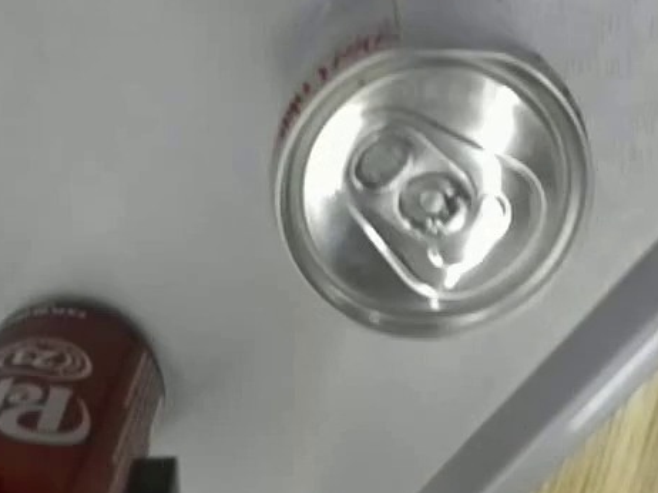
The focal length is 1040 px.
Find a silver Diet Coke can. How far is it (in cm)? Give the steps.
Location: (429, 150)
Edges: (290, 250), (545, 63)
Size in the image = sqrt((545 - 290)^2 + (250 - 63)^2) = 316 px
Physical size ≈ 5.2 cm
Depth = focal length * physical size / size in the image = 1040 * 5.2 / 316 = 17.1 cm
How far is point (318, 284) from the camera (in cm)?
18.9
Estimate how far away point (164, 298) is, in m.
0.306
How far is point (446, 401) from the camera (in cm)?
31.5
